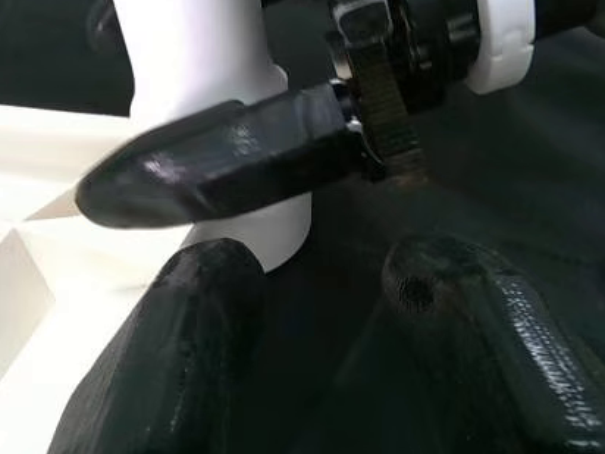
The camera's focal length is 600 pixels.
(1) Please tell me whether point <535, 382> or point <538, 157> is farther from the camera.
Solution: Point <538, 157>.
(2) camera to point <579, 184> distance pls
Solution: 21.7 cm.
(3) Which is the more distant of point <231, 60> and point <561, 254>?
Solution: Point <561, 254>.
